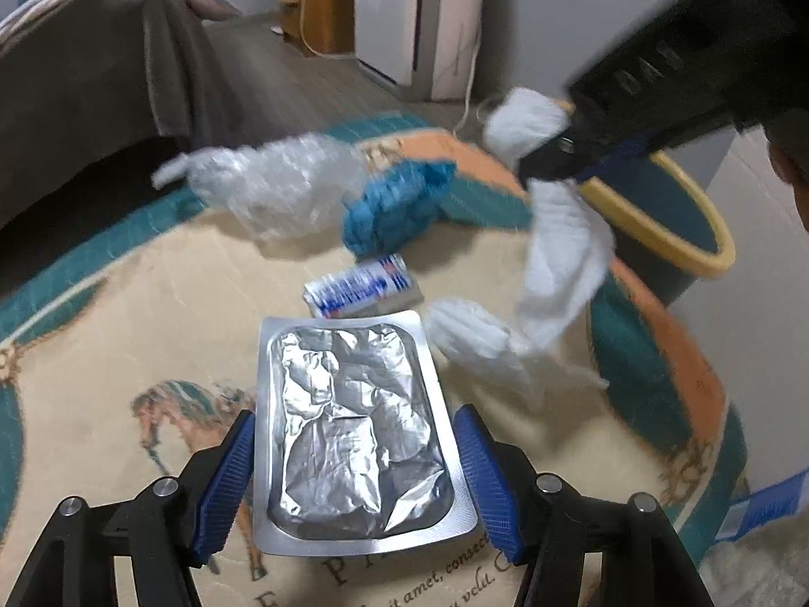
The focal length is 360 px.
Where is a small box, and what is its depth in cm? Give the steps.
Pixel: (361, 291)
Edges: (307, 305), (413, 278)
Apparent size = √((413 − 307)² + (305 − 278)²) = 109 px
Physical size ≈ 5.6 cm
Distance = focal length × physical size / apparent size = 360 × 5.6 / 109 = 18.5 cm
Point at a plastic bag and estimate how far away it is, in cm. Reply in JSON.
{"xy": [271, 191], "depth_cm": 19.1}
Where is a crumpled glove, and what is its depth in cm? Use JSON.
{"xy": [397, 206], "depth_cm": 17.6}
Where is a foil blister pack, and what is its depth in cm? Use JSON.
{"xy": [353, 430], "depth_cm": 11.1}
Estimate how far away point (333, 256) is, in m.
0.206
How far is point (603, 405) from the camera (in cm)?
14.8
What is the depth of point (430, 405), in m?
0.119
